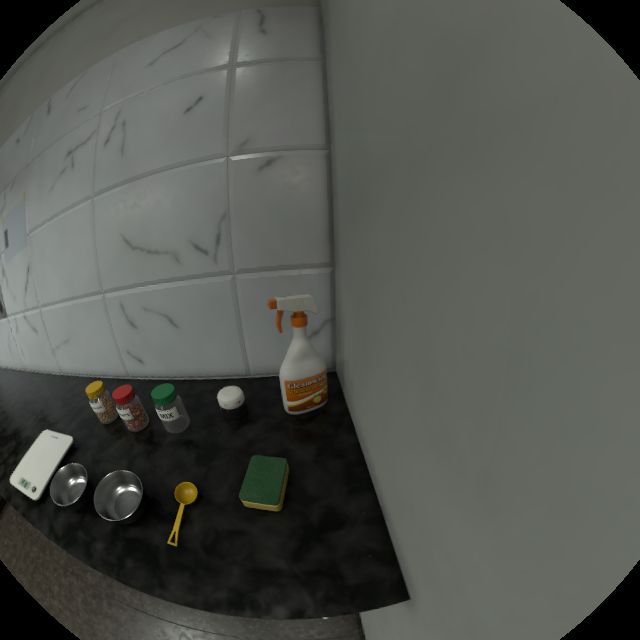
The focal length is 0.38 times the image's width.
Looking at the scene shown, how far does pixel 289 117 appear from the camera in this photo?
0.44 m

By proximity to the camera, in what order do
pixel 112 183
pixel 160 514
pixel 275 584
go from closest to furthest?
pixel 275 584 < pixel 160 514 < pixel 112 183

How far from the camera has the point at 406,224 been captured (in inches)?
7.66

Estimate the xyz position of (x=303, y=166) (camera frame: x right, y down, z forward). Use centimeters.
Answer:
(-3.9, -36.2, 48.8)

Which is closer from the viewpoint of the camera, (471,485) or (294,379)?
(471,485)

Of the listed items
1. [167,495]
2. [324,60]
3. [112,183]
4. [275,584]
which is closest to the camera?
[275,584]

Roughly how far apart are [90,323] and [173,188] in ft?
1.72

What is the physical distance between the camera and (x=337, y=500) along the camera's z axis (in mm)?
312

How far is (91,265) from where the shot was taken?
0.48m

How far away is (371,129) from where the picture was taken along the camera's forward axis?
22.7cm

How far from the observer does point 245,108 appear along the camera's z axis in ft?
1.35

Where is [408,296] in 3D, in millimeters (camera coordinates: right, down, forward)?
(81, -21, 209)

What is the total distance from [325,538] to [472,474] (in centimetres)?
27.1

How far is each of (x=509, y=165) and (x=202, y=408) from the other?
0.67 m

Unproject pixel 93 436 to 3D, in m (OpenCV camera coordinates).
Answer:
(-0.573, 0.295, 0.363)

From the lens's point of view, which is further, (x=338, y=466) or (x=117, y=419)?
(x=117, y=419)

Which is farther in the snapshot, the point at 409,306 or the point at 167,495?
the point at 167,495

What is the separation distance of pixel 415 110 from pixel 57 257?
1.01 m

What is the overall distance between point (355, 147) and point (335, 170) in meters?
0.17

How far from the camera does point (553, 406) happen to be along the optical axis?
0.06 metres

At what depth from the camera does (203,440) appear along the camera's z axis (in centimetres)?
42.9

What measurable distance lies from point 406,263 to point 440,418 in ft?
0.45

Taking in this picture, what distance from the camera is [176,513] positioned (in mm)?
257
